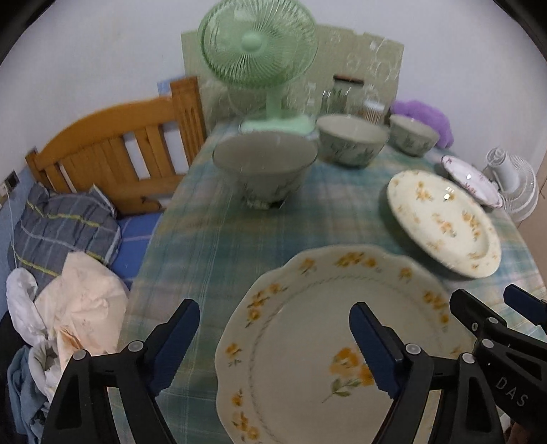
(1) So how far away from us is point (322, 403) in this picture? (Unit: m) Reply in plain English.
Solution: Point (322, 403) lies at roughly 0.119 metres from the camera.
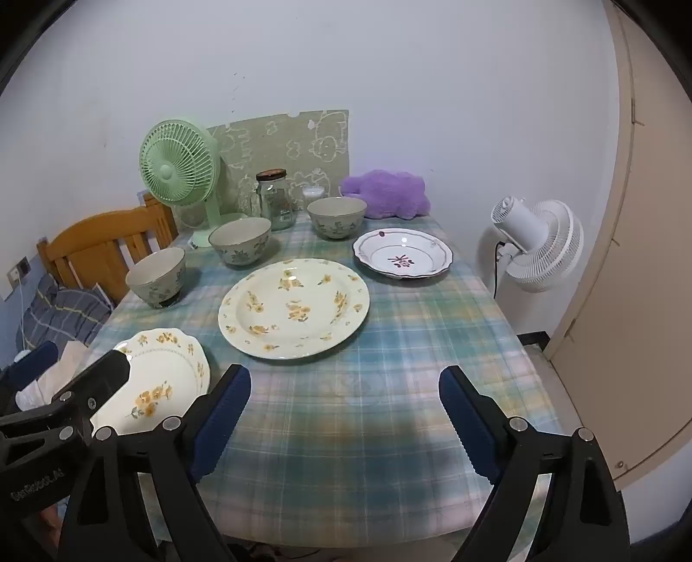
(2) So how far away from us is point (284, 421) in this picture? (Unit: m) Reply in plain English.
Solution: Point (284, 421) lies at roughly 0.246 metres from the camera.
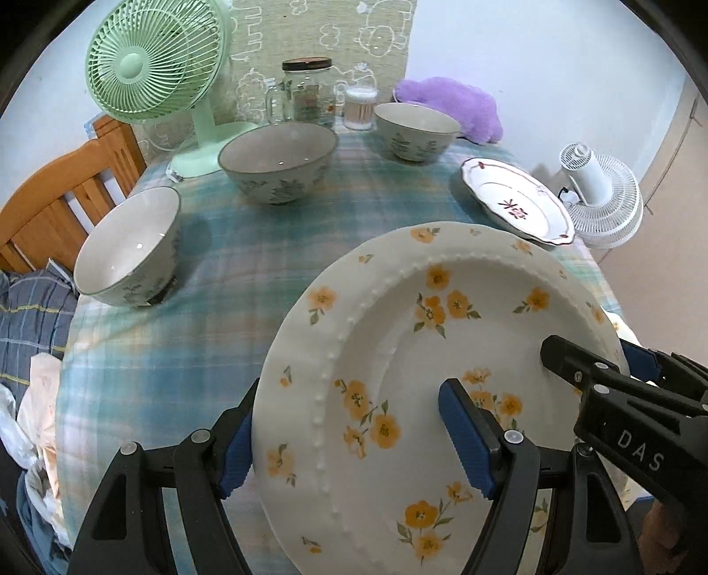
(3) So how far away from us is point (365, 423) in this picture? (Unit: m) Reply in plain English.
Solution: Point (365, 423) lies at roughly 0.107 metres from the camera.
